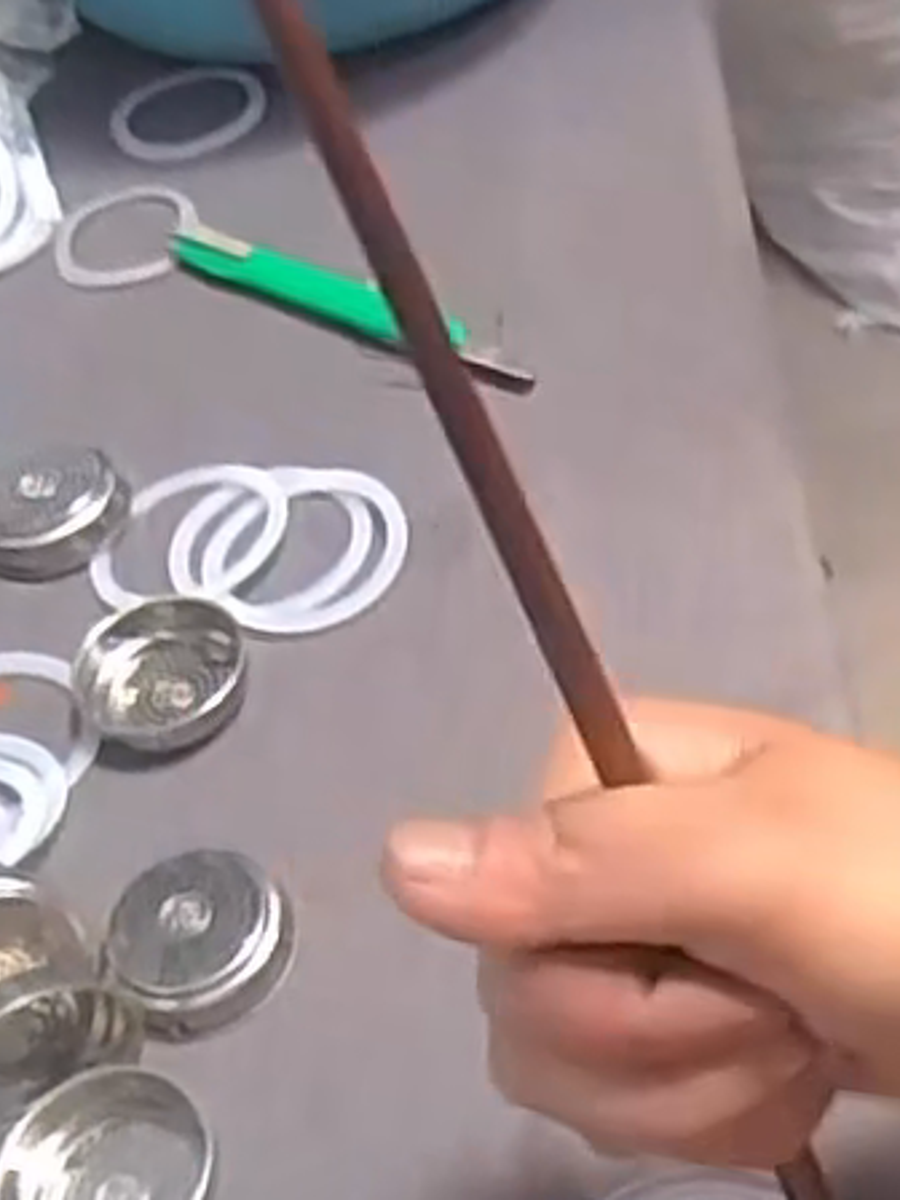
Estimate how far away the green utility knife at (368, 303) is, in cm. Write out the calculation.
Opposite edges: (171, 235), (531, 374)
Real size across the line of sight ~ 12.3 cm
Size in pixels = sqrt((531 - 171)**2 + (374 - 235)**2) = 386 px
Focal length ~ 1670 px
Distance = focal length * real size / size in pixels = 1670 * 12.3 / 386 = 53.2 cm
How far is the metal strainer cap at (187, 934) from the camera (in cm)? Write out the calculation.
Opposite edges: (199, 849), (199, 1039)
Real size across the line of sight ~ 4.4 cm
Size in pixels = 1039 - 849 = 190 px
Distance = focal length * real size / size in pixels = 1670 * 4.4 / 190 = 38.7 cm
